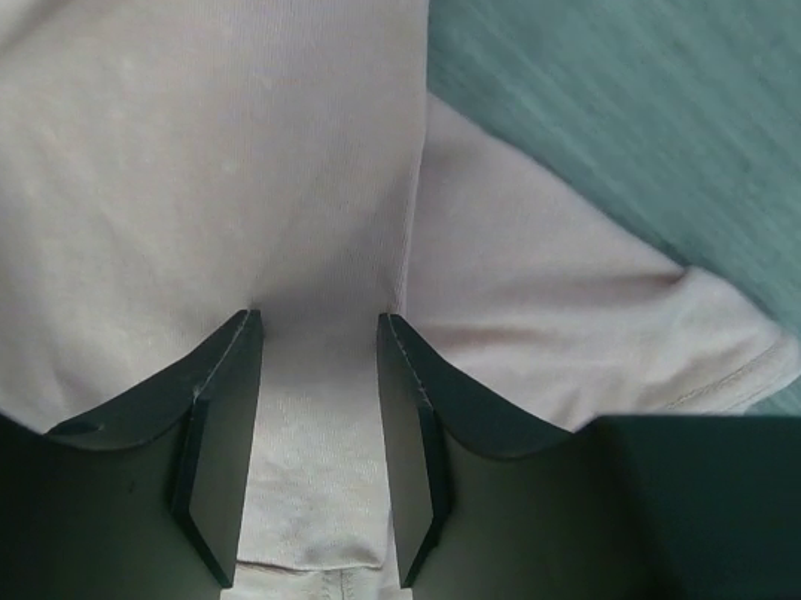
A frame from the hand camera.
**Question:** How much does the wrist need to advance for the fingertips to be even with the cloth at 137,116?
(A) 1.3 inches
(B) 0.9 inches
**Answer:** (B)

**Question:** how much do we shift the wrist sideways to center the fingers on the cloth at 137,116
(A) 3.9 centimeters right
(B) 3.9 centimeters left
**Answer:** (B)

